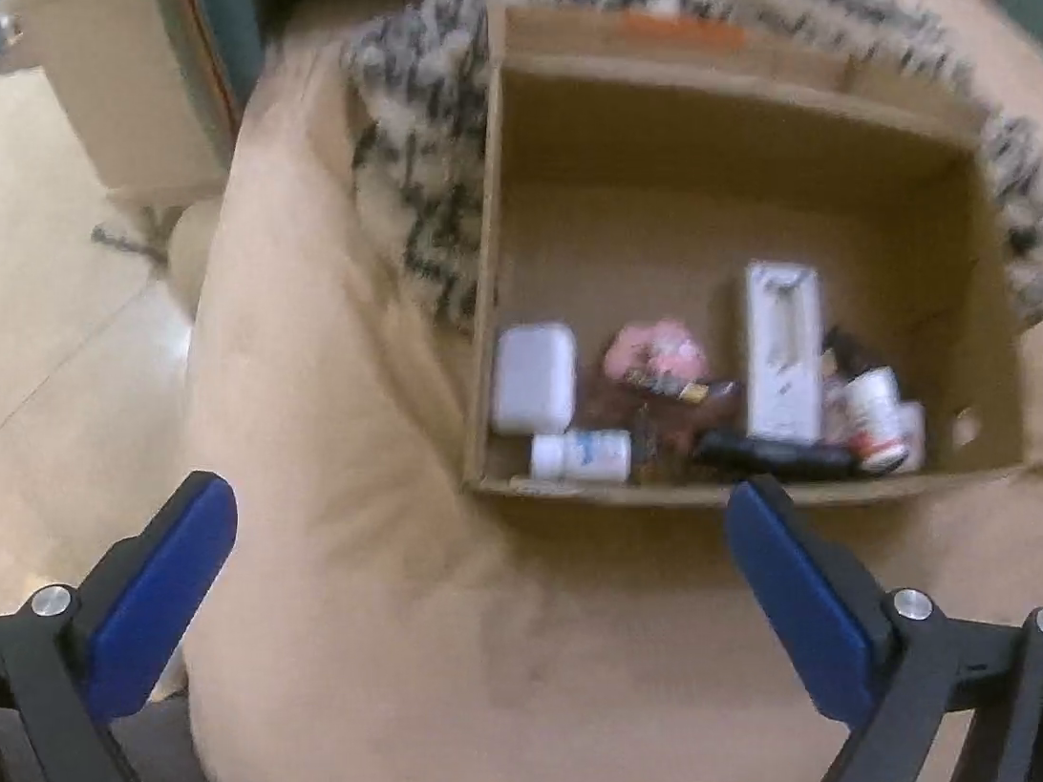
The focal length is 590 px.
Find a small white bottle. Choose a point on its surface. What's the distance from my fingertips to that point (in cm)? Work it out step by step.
Where the fingertips would meet: pixel (480, 457), depth ≈ 13.1 cm
Small white bottle: pixel (581, 454), depth ≈ 27.3 cm
Ahead = object depth − fingertip depth = 27.3 − 13.1 = 14.2 cm
Right of the fingertips ≈ 4.8 cm
Down from the fingertips ≈ 3.7 cm
Distance = √(ahead² + right² + down²) = √(14.2² + 4.8² + 3.7²) = 15.4 cm
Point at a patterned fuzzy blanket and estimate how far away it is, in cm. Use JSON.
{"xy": [416, 66], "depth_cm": 37.6}
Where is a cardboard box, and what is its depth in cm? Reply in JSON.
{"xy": [660, 156], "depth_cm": 30.5}
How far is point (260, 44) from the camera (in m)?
0.506
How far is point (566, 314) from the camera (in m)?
0.319
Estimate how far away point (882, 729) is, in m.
0.041
